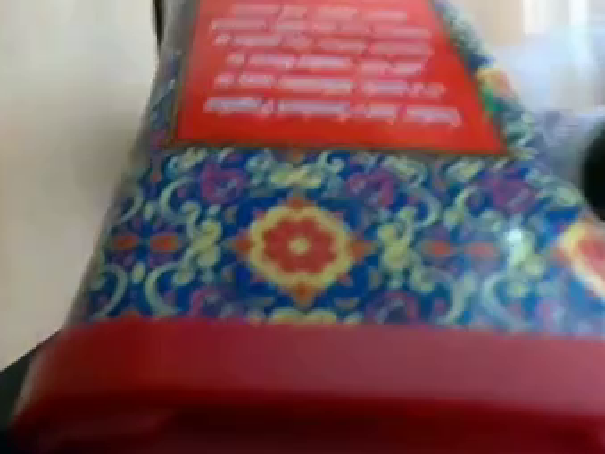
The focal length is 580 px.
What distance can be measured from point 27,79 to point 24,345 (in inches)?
4.59

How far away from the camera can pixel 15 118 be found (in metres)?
0.226

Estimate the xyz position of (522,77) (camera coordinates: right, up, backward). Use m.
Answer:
(0.118, 0.082, -0.339)

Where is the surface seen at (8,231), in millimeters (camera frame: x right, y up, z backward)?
(-126, -2, -232)

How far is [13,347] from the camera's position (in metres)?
0.240

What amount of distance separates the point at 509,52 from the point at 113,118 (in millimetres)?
217

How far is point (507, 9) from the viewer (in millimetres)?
328

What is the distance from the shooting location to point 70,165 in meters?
0.239

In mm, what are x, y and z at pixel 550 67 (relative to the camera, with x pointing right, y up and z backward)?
(136, 90, -347)

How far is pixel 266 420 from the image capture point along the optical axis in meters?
0.047

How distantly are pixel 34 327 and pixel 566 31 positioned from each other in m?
0.324

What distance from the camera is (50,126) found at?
23.3 cm

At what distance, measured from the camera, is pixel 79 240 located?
0.806 ft

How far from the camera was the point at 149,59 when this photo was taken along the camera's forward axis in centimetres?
24.7

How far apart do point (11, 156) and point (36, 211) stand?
26 mm

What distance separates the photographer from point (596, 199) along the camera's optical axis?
0.776ft
